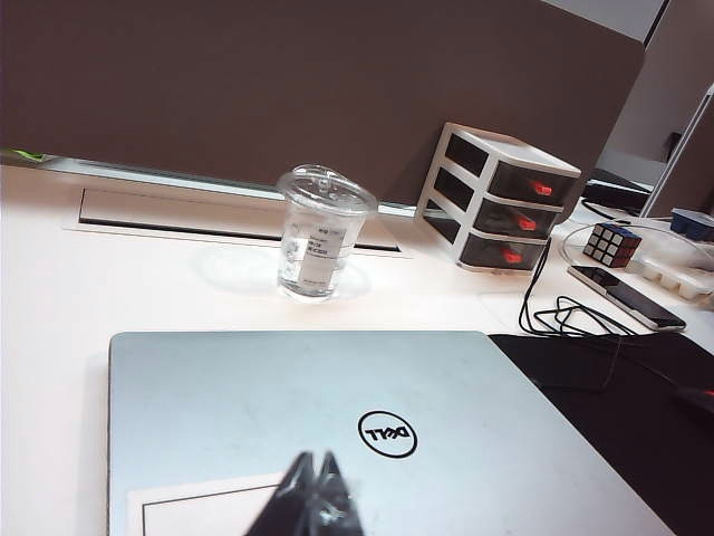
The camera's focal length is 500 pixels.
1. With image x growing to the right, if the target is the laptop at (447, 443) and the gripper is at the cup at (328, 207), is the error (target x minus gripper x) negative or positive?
Positive.
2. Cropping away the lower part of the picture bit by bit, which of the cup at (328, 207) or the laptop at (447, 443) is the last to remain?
The cup.
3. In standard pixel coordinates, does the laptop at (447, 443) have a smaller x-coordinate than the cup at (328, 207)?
No.
